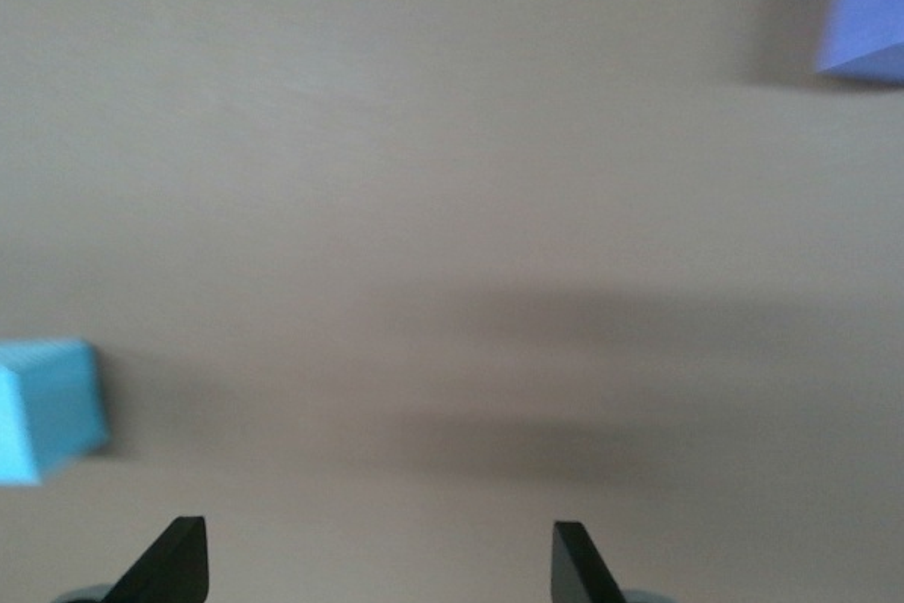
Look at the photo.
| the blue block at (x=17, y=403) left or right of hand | left |
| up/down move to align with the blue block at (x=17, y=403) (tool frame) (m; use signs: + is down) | -0.003 |
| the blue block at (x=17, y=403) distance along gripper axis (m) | 0.128 |
